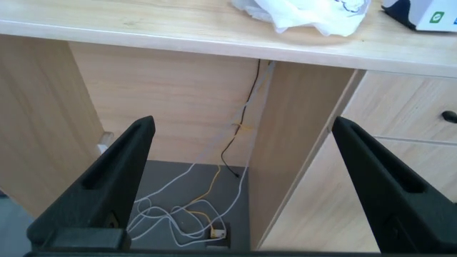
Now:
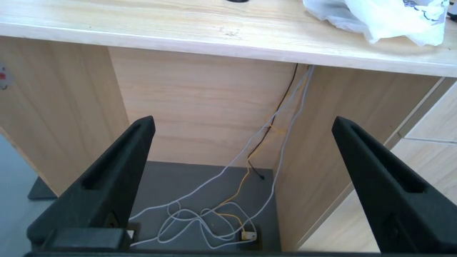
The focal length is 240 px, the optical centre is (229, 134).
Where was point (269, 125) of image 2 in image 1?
[238, 122]
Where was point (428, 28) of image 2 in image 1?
[342, 18]
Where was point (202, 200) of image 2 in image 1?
[173, 198]
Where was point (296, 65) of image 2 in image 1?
[259, 61]
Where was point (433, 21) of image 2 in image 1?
[352, 12]
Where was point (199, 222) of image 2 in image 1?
[168, 219]
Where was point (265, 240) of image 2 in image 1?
[234, 237]
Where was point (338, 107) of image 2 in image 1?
[290, 102]
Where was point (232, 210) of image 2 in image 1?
[203, 208]
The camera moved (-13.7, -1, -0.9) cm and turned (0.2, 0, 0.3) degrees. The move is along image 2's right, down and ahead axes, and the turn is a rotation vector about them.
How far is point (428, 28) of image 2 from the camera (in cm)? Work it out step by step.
Match in image 1: (342, 18)
Lens distortion: small
Without the rotation = (342, 18) rotated by (-0.2, 0, -0.3) degrees = (341, 18)
Disparity in x = 341 - 428 = -87 px
Pixels from centre = 341 - 229 = 112 px
Depth = (focal length × move right - pixels from centre × move ahead) / disparity = (240 × (-13.7) - 112 × (-0.9)) / (-87) = (-3288 - (-100.8)) / (-87) = -3187.2 / (-87) = 36.6 cm
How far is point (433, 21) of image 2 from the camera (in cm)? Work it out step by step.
Match in image 1: (352, 12)
Lens distortion: small
Without the rotation = (352, 12) rotated by (-0.2, 0, -0.3) degrees = (351, 12)
Disparity in x = 351 - 433 = -82 px
Pixels from centre = 351 - 229 = 122 px
Depth = (focal length × move right - pixels from centre × move ahead) / disparity = (240 × (-13.7) - 122 × (-0.9)) / (-82) = (-3288 - (-109.8)) / (-82) = -3178.2 / (-82) = 38.8 cm
